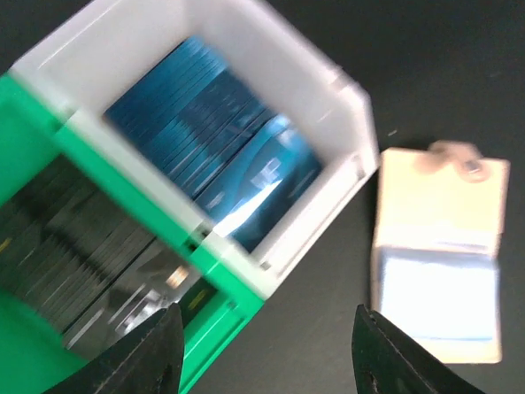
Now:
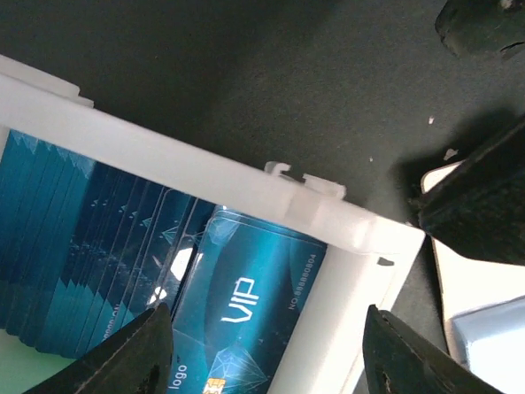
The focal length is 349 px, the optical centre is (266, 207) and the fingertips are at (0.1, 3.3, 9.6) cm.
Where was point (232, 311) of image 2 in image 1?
[258, 179]
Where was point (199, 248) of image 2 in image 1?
[256, 134]
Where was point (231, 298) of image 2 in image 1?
[261, 170]
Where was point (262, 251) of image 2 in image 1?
[288, 151]
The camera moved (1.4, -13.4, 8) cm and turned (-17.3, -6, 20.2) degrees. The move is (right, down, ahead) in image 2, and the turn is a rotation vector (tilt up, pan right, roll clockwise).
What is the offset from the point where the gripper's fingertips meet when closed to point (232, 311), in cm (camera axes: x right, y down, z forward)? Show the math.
Same point in image 1: (258, 179)
Lens distortion: small
With the camera's turn undone = (258, 179) rotated by (17.3, 6, -20.2) degrees = (266, 67)
Parallax in y = 67 - 311 = -244 px
Pixels from centre = 67 - 207 = -140 px
Depth = (focal length * move down - pixels from centre * move ahead) / parallax = (349 * (-13.4) - (-140) * 8) / (-244) = (-4676.6 - (-1120)) / (-244) = -3556.6 / (-244) = 14.6 cm
Right of the camera = (x - centre x) * depth / focal length = (232 - 266) * 14.6 / 349 = -1.4 cm
Down from the camera = (y - centre y) * depth / focal length = (311 - 207) * 14.6 / 349 = 4.4 cm
Offset = (right, down, depth) - fingertips = (-1.4, 4.4, 14.6) - (0.1, 3.3, 9.6) = (-1.5, 1.1, 5.0) cm
Between the fingers? no
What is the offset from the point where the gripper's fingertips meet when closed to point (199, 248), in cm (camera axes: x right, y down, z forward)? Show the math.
Same point in image 1: (256, 134)
Lens distortion: small
With the camera's turn undone = (256, 134) rotated by (17.3, 6, -20.2) degrees = (246, 18)
Parallax in y = 18 - 248 = -230 px
Pixels from centre = 18 - 207 = -189 px
Depth = (focal length * move down - pixels from centre * move ahead) / parallax = (349 * (-13.4) - (-189) * 8) / (-230) = (-4676.6 - (-1512)) / (-230) = -3164.6 / (-230) = 13.8 cm
Right of the camera = (x - centre x) * depth / focal length = (199 - 266) * 13.8 / 349 = -2.6 cm
Down from the camera = (y - centre y) * depth / focal length = (248 - 207) * 13.8 / 349 = 1.6 cm
Offset = (right, down, depth) - fingertips = (-2.6, 1.6, 13.8) - (0.1, 3.3, 9.6) = (-2.7, -1.7, 4.2) cm
Between the fingers? no
